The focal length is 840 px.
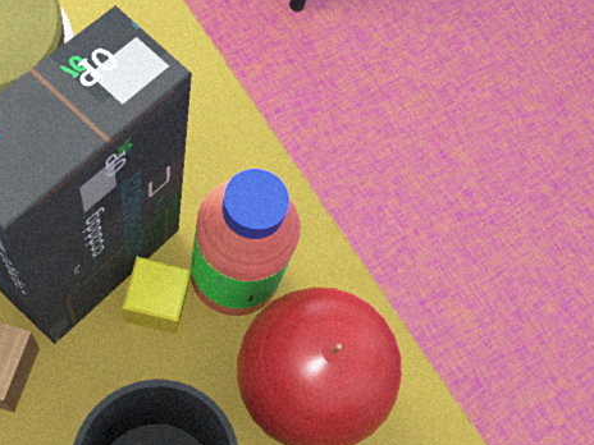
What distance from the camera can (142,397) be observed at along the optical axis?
36.1cm

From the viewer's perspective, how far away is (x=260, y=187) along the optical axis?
0.386 metres

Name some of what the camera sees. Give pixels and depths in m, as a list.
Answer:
- cube (156,296): 0.438 m
- box (72,170): 0.307 m

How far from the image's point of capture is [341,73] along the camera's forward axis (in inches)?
59.60

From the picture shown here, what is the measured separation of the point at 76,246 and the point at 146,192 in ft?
0.142

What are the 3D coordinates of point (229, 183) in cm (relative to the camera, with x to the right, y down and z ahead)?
(-3.1, -1.8, 38.5)

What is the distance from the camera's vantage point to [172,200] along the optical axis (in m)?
0.431

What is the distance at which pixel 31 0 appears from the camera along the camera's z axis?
356mm

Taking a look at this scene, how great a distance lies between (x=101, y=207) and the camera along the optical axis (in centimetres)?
35.7

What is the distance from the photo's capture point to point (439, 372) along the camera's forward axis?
1.333 metres

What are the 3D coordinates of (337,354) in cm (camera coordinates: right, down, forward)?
(1.9, 6.2, 39.2)

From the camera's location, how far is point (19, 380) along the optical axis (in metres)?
0.422
